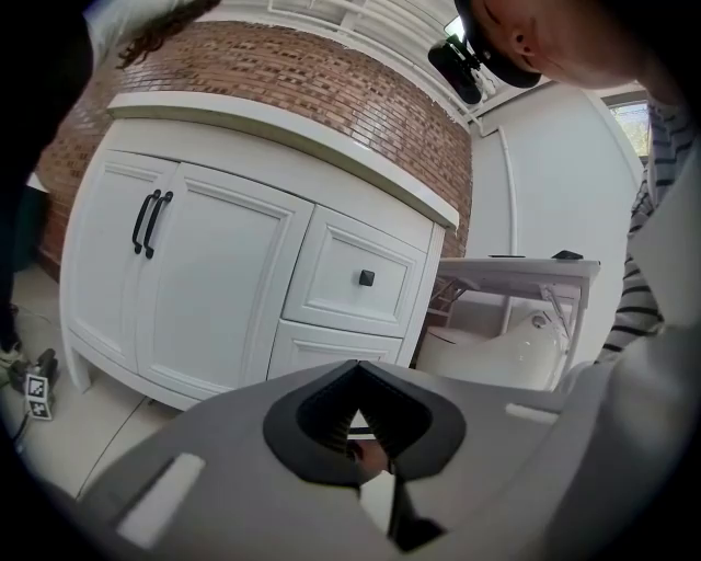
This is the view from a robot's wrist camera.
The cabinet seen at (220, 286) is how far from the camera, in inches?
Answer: 9.8 in, roughly.
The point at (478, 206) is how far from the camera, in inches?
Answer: 45.1 in, roughly.
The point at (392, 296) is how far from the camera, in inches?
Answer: 14.9 in, roughly.
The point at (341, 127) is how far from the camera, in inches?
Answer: 30.0 in, roughly.
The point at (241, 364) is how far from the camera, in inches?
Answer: 10.4 in, roughly.
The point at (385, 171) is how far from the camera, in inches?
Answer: 11.9 in, roughly.
